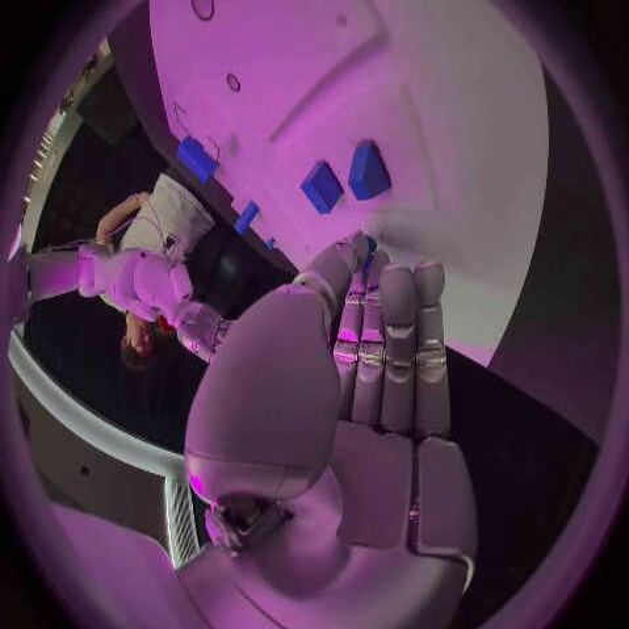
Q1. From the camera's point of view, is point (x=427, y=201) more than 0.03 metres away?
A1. Yes.

